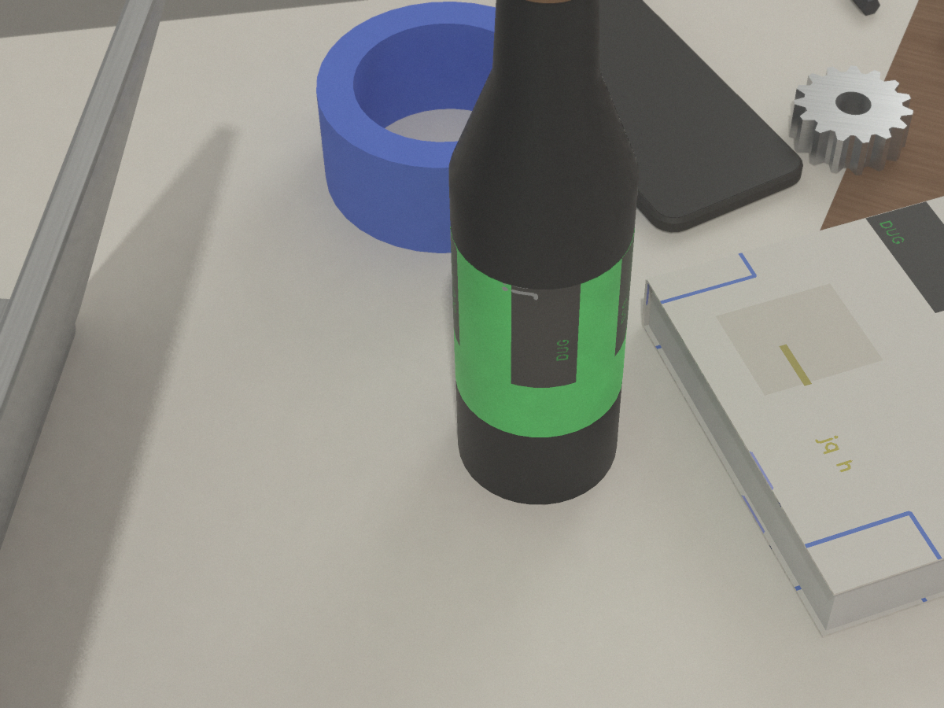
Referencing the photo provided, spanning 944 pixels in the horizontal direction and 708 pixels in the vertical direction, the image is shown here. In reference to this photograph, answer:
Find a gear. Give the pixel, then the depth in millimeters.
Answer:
(850,119), 720 millimeters

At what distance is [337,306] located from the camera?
68.0 centimetres

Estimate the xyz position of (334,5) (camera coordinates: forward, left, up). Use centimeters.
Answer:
(80.9, 6.6, 16.8)

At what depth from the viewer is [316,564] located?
598mm

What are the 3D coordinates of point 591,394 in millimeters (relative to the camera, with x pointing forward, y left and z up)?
(574, -41, -14)

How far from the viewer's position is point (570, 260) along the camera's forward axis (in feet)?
1.700

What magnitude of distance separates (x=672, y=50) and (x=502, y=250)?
0.286 m

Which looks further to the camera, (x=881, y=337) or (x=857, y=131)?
(x=857, y=131)

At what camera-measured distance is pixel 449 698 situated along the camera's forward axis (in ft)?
1.843

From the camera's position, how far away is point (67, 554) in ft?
1.975

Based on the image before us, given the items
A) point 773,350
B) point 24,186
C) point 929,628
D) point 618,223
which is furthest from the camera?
point 24,186

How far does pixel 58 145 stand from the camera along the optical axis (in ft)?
2.448

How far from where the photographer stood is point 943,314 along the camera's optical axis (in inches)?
24.99

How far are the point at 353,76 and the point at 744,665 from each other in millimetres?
294

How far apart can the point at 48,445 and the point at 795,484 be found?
0.912ft

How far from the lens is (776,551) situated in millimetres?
597

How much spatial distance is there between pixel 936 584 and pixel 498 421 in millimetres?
161

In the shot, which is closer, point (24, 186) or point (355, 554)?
point (355, 554)
